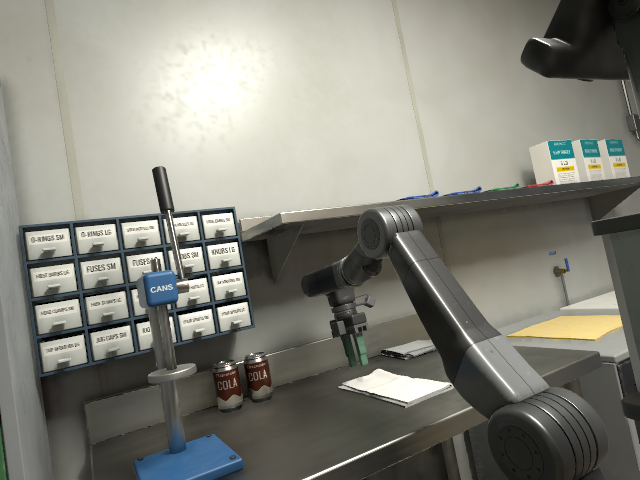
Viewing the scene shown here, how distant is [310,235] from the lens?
4.790ft

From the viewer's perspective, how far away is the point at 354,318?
3.765 ft

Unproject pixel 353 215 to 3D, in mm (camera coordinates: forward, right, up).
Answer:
(1190, 89, 65)

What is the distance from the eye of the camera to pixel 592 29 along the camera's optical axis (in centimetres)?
49.0

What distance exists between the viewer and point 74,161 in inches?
45.75

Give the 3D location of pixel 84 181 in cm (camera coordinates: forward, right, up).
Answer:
(116.8, -61.7, 15.3)

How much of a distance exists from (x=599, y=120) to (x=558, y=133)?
396 millimetres

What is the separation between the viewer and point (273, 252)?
134.9 centimetres

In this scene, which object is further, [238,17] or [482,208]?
[482,208]

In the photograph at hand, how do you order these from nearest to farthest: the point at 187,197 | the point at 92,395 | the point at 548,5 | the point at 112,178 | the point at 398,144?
the point at 92,395 → the point at 112,178 → the point at 187,197 → the point at 398,144 → the point at 548,5

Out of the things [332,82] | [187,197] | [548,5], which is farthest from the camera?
[548,5]

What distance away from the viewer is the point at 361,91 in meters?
1.652

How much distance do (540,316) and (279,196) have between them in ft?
3.929

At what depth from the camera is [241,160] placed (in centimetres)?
138.5

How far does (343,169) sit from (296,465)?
1.036 m

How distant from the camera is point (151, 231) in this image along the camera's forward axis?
3.556 feet

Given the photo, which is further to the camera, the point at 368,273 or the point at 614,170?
the point at 614,170

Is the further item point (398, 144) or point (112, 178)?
point (398, 144)

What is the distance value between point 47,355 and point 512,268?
5.553 ft

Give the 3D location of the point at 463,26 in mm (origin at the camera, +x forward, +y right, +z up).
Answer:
(1982, 638, 949)

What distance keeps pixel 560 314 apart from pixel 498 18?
4.564 feet

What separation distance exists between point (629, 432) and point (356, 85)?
134.0 cm

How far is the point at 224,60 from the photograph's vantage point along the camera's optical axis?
1.409 m
